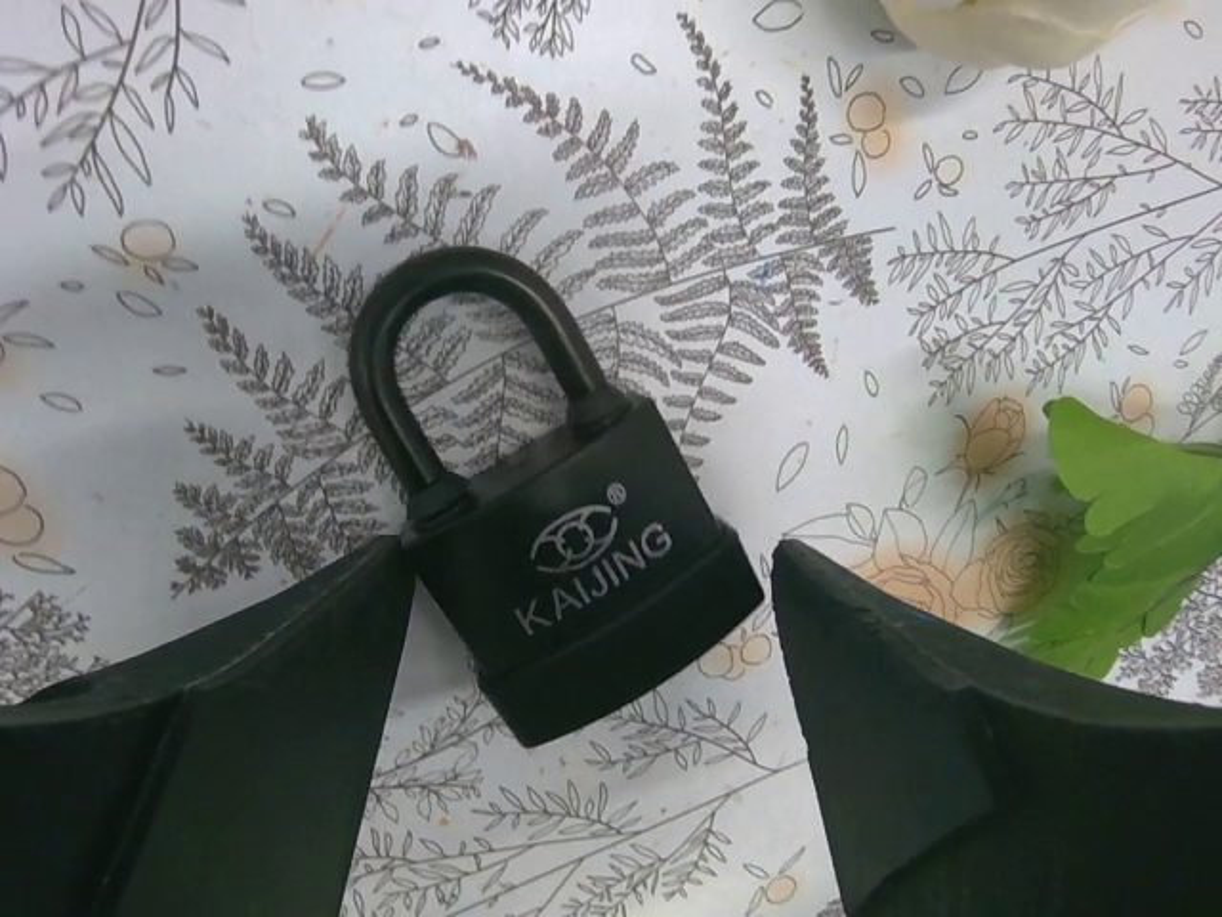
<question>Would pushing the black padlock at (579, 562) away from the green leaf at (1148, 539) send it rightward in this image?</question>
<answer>No</answer>
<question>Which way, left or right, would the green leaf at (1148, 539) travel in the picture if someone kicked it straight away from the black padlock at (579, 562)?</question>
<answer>Right</answer>
